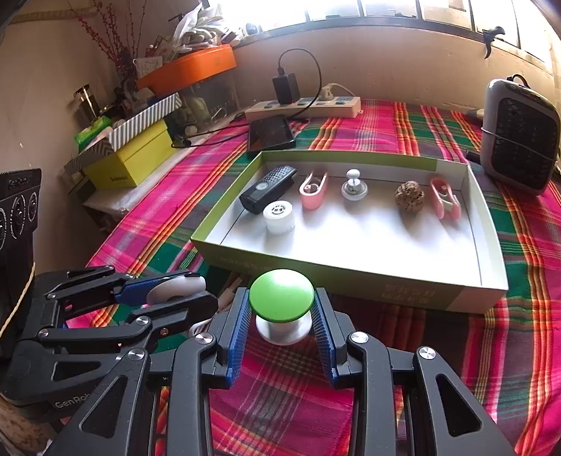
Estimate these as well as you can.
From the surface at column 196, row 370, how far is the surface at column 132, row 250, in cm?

26 cm

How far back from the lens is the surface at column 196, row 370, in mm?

60 mm

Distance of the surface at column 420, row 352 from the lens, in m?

0.06 m

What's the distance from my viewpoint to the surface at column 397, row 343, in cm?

12 cm

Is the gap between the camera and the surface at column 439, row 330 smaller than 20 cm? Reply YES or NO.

YES

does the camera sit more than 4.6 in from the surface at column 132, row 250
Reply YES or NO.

YES

